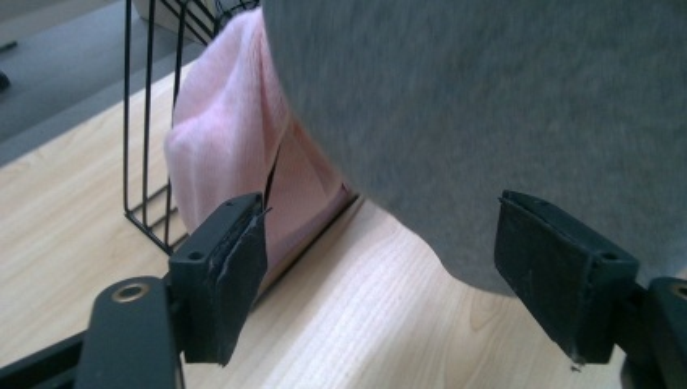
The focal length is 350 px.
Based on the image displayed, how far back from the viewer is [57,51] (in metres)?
1.569

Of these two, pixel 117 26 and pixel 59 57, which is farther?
pixel 117 26

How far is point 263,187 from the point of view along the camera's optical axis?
0.186m

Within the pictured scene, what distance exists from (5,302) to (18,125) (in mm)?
1386

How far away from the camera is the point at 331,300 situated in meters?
0.279

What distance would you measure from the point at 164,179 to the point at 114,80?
1407 millimetres

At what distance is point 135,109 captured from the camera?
42.3cm

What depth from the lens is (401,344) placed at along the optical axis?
259mm

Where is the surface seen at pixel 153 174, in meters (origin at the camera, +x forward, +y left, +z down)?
(0.359, 0.196, -0.021)

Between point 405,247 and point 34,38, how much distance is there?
7.020ft

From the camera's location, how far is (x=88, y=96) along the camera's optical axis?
137.4 centimetres

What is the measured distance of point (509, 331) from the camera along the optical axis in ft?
0.872

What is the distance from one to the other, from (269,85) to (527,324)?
0.255m

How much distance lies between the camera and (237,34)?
17.1 cm

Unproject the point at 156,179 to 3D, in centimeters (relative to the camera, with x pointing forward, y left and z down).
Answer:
(35.5, 19.1, -1.6)

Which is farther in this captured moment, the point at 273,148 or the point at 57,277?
the point at 57,277

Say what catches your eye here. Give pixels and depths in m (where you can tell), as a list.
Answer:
- wire rack (146,122)
- grey cloth (486,98)
- pink cloth (226,122): 0.168 m

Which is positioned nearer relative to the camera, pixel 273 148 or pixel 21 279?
pixel 273 148
